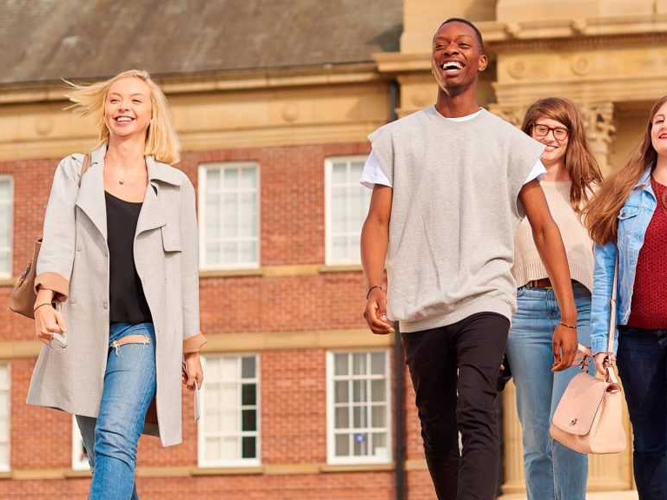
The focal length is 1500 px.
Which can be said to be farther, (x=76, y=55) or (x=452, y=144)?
(x=76, y=55)

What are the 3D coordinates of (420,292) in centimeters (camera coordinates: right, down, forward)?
(37, 18, 641)

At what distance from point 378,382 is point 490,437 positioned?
57.5 feet

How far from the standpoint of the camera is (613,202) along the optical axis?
7.29 metres

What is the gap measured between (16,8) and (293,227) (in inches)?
316

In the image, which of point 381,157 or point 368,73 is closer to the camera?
point 381,157

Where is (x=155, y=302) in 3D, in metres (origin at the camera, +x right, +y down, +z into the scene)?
(-0.79, 0.23, 6.65)

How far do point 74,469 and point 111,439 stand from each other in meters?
18.3

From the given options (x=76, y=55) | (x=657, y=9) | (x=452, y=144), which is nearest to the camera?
(x=452, y=144)

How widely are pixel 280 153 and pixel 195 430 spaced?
15.2 feet

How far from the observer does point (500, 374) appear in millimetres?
7504

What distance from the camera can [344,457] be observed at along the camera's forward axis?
23.5m

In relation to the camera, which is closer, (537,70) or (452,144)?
(452,144)

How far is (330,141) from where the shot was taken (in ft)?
78.7

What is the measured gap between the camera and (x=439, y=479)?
6.51m

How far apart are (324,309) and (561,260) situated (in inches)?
670

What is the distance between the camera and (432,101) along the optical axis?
22812mm

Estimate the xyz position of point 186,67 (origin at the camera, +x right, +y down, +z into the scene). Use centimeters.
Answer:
(-245, -305, 2512)

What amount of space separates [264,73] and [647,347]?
57.3 ft

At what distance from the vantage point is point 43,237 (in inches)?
266

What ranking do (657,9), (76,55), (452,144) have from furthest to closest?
(76,55) > (657,9) > (452,144)

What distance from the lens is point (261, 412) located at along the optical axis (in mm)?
23710

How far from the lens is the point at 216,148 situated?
24.4 meters
